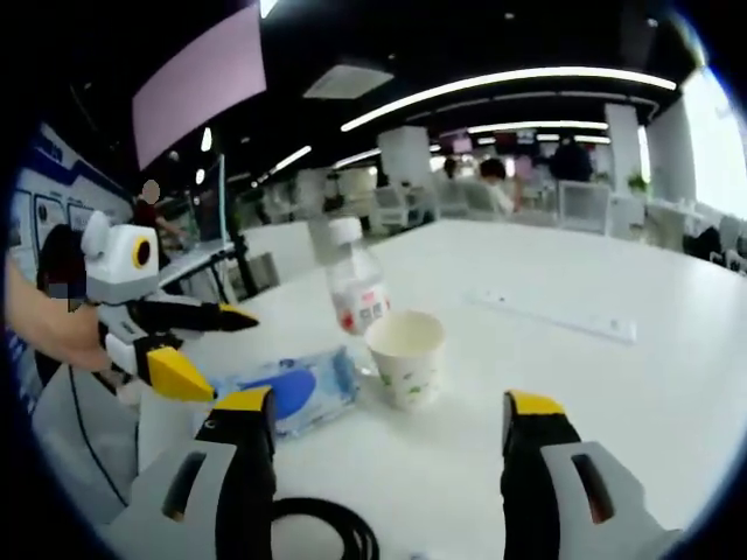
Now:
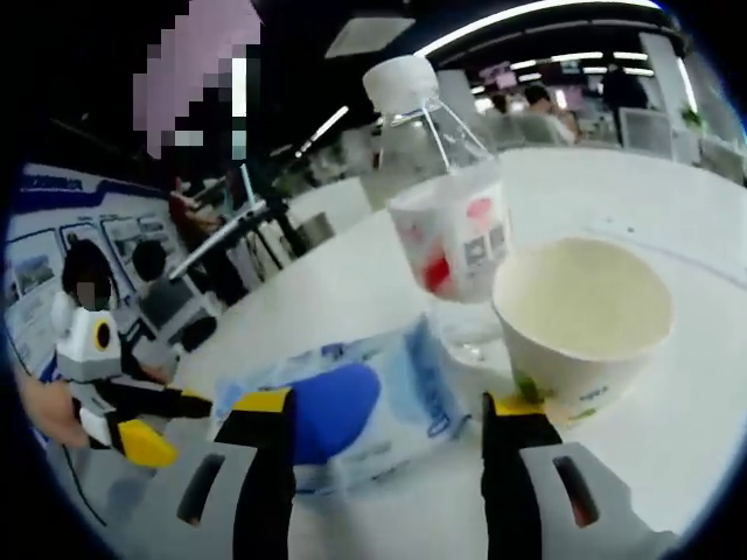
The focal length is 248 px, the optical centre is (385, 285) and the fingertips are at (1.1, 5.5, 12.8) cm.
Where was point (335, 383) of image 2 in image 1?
[289, 380]
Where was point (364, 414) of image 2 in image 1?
[307, 395]
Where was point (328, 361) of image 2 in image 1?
[284, 368]
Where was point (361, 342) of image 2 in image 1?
[304, 358]
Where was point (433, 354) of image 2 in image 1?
[346, 365]
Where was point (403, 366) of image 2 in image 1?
[329, 372]
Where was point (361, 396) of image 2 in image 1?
[305, 387]
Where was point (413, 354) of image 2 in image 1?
[335, 365]
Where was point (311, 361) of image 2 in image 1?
[272, 368]
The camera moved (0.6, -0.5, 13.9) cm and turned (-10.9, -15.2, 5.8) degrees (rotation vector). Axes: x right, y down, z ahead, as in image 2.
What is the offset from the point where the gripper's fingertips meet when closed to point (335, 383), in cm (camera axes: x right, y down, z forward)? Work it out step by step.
Same point in image 1: (289, 380)
Lens distortion: too large to triangulate
Depth ≈ 16.9 cm
Right of the camera ≈ -3.7 cm
Down from the camera ≈ 7.2 cm
From the fingertips = (right, down, depth) − fingertips = (-3.7, 7.2, 16.9) − (1.1, 5.5, 12.8) = (-4.8, 1.7, 4.1) cm
If I closed now, would that point be between the fingertips? no
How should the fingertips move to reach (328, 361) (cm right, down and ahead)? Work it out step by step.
Same point in image 1: (284, 368)
Lens distortion: too large to triangulate
Depth ≈ 19.6 cm
Right of the camera ≈ -4.8 cm
Down from the camera ≈ 6.4 cm
From the fingertips = (right, down, depth) − fingertips = (-4.8, 6.4, 19.6) − (1.1, 5.5, 12.8) = (-5.9, 0.9, 6.8) cm
If I closed now, would that point be between the fingertips? no
